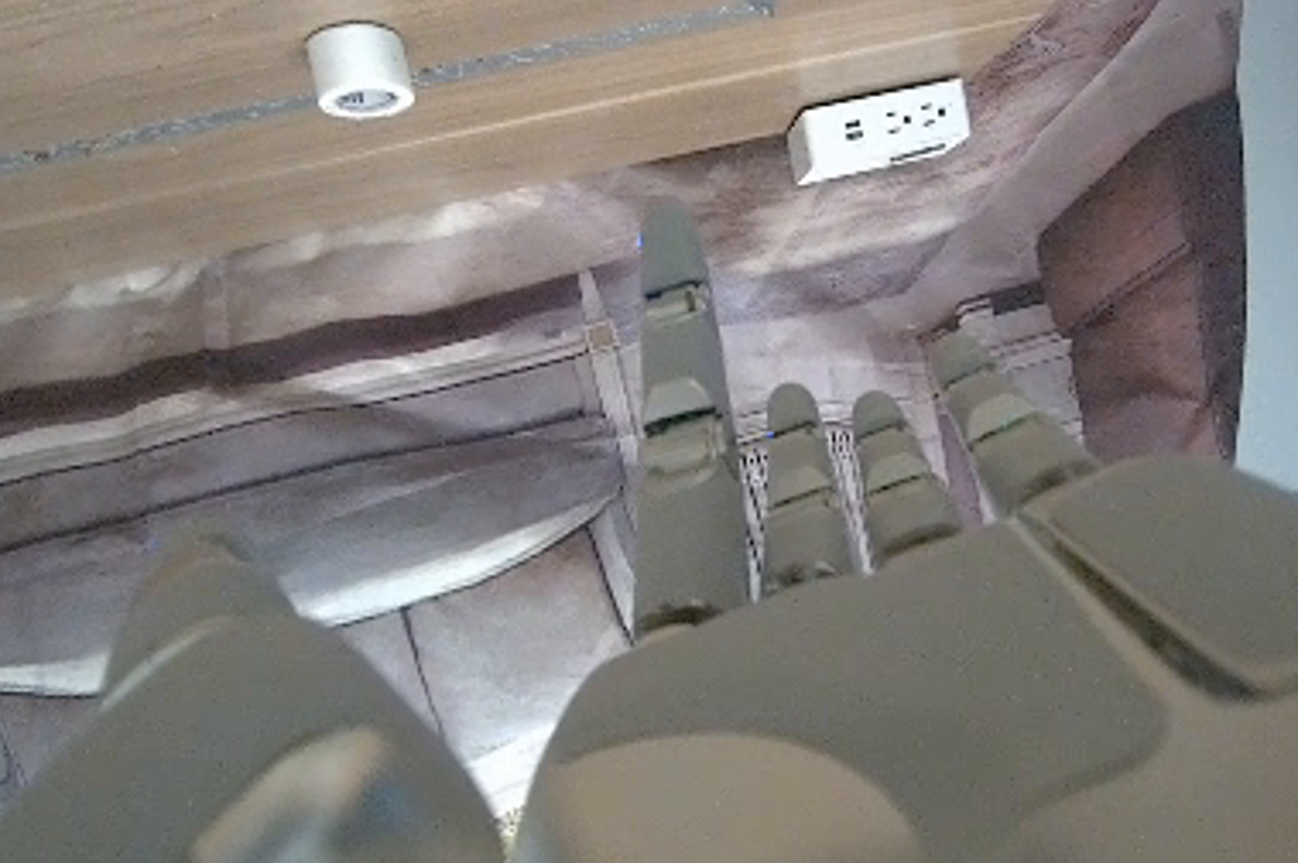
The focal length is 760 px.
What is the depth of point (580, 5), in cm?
36.1
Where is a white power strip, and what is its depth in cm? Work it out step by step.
Position in the image: (878, 131)
Edges: (792, 150), (966, 112)
Span in the image = sqrt((966 - 792)^2 + (150 - 112)^2) = 178 px
Actual span ≈ 14.6 cm
Depth = focal length * actual span / span in the image = 760 * 14.6 / 178 = 62.3 cm
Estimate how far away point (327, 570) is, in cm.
61.6
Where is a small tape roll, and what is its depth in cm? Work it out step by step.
Position in the image: (354, 53)
Edges: (350, 26), (371, 119)
Span in the image = sqrt((371 - 350)^2 + (119 - 26)^2) = 95 px
Actual span ≈ 4.1 cm
Depth = focal length * actual span / span in the image = 760 * 4.1 / 95 = 32.8 cm
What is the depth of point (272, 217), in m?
0.583
